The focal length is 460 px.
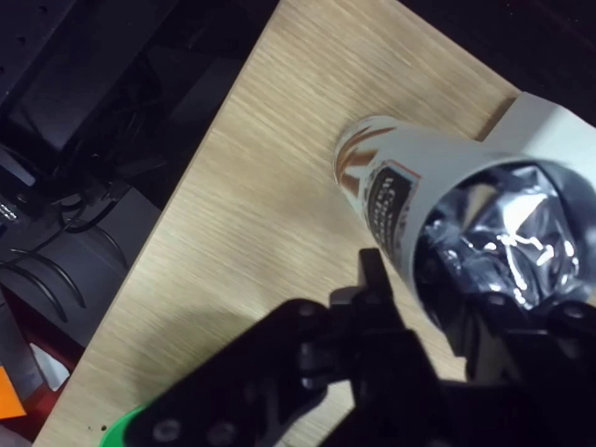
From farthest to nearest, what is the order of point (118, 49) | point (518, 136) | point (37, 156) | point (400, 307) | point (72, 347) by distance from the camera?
point (72, 347), point (400, 307), point (37, 156), point (118, 49), point (518, 136)

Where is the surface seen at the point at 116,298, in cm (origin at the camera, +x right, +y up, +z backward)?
(-15.9, -6.7, -41.4)

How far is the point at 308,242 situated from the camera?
0.374 m

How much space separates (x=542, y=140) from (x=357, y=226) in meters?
0.148

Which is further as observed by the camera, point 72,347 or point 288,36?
point 72,347

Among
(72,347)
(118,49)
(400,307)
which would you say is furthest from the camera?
(72,347)

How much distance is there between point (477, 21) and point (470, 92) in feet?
2.536

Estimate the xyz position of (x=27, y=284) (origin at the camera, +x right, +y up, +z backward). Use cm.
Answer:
(-40.8, -9.2, -71.9)

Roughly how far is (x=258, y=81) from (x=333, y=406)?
293 mm

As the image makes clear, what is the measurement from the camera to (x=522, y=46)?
0.968 m

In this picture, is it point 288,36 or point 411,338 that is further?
point 288,36

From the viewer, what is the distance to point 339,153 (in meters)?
0.319

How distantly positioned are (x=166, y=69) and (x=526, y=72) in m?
0.781

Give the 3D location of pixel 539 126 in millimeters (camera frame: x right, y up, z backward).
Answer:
(150, 61, -275)

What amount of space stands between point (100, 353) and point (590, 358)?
42.3 cm

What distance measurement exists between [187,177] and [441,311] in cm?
26.4

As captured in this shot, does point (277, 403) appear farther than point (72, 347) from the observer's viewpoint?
No

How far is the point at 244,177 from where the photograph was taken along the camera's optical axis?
363 millimetres

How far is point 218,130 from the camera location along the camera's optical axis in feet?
1.159

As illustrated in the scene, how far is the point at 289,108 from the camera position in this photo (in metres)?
0.342

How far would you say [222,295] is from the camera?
399mm

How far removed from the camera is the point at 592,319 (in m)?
0.113

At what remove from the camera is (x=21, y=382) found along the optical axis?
0.661m
